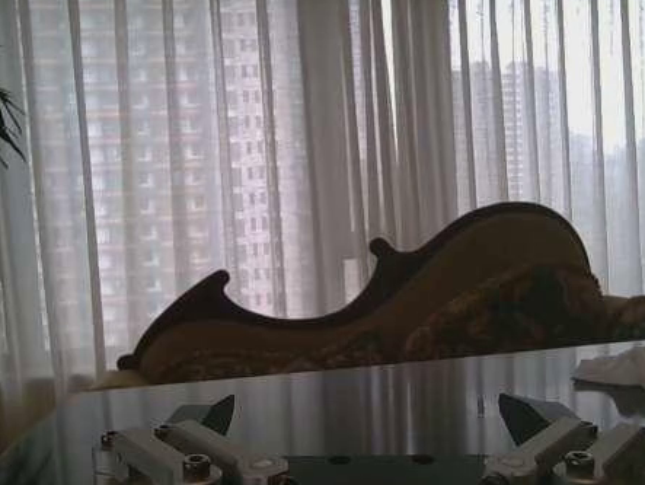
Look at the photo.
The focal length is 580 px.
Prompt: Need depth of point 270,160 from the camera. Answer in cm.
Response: 251.0

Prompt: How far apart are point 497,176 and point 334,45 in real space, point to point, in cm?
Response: 96.0

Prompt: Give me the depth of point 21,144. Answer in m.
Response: 2.373

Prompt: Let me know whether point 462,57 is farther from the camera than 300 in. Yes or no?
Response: No.

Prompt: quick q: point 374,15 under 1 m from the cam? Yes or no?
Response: No.

